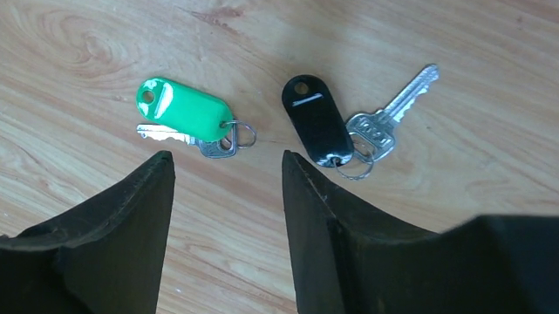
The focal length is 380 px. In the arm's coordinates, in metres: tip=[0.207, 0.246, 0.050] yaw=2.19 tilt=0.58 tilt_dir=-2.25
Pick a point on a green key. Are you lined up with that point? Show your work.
Green key: pixel (173, 105)
Where the gripper would land: (229, 130)
Offset right in the picture ~ -0.027 m
Offset up in the picture ~ 0.012 m
Picture right, in the arm's axes = (cos(yaw), sin(yaw)) = (cos(2.19), sin(2.19)) = (-0.580, 0.814)
Picture up, in the arm's axes = (-sin(yaw), cos(yaw)) = (-0.814, -0.580)
Move = offset right * picture right + offset up * picture up = -0.027 * (-0.580, 0.814) + 0.012 * (-0.814, -0.580) = (0.006, -0.029) m
Target = tip + move = (0.207, 0.246) + (0.006, -0.029) = (0.213, 0.217) m
Length of the move = sqrt(0.006**2 + (-0.029)**2) = 0.030 m
Lined up (within 0.02 m)? 0.030 >= 0.02, so no
